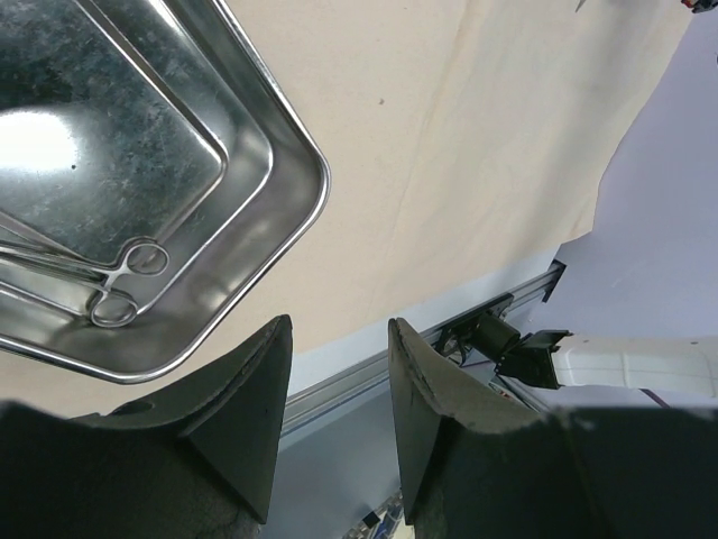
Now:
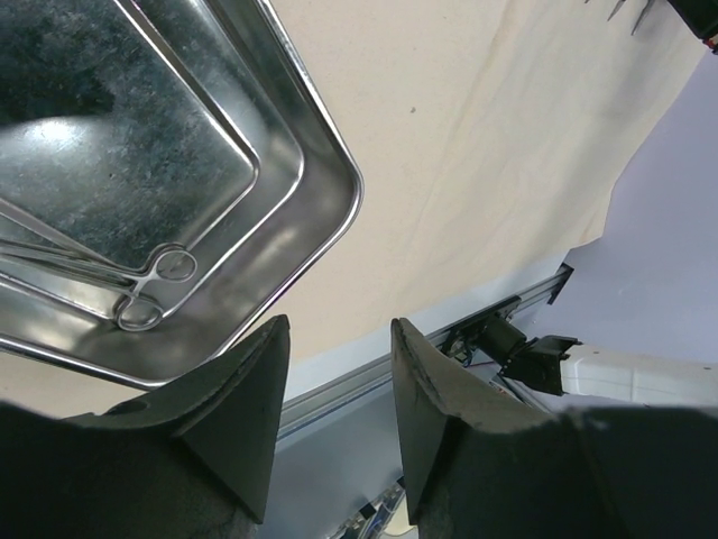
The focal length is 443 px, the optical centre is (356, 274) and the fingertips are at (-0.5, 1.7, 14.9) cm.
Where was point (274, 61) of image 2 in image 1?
[232, 52]
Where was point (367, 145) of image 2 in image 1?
[336, 137]
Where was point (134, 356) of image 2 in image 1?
[108, 351]
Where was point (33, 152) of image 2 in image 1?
out of view
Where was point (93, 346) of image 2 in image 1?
[67, 341]
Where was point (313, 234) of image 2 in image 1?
[284, 225]
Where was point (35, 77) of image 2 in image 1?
out of view
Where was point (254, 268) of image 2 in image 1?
[228, 262]
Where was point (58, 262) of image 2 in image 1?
[26, 256]
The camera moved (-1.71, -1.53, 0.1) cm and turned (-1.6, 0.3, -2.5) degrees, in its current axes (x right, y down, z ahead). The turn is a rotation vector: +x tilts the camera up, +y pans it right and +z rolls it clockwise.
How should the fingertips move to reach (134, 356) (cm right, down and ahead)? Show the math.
Match in image 1: (108, 351)
Lens distortion: small
Without the rotation = (108, 351) rotated by (1.6, -0.3, 2.5) degrees = (103, 328)
Parallax in x = 103 − 134 = -31 px
Pixels from centre = 103 − 356 = -253 px
Depth = (focal length × move right − pixels from centre × move ahead) ÷ parallax = (443 × (-1.71) − (-253) × 0.1) ÷ (-31) = (-757.53 − (-25.3)) ÷ (-31) = -732.23 ÷ (-31) = 23.6 cm
Right of the camera ≈ -12.0 cm
Down from the camera ≈ 4.4 cm
Offset = (right, down, depth) − fingertips = (-12.0, 4.4, 23.6) − (-0.5, 1.7, 14.9) = (-11.5, 2.7, 8.7) cm
Between the fingers? no
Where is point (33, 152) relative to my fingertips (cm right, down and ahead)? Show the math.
Match in image 1: out of view, so can't triangulate
Depth by eye ≈ 16.9 cm
Right of the camera ≈ -12.6 cm
Down from the camera ≈ -4.7 cm
Offset = (right, down, depth) − fingertips = (-12.6, -4.7, 16.9) − (-0.5, 1.7, 14.9) = (-12.1, -6.4, 2.0) cm
Between the fingers? no
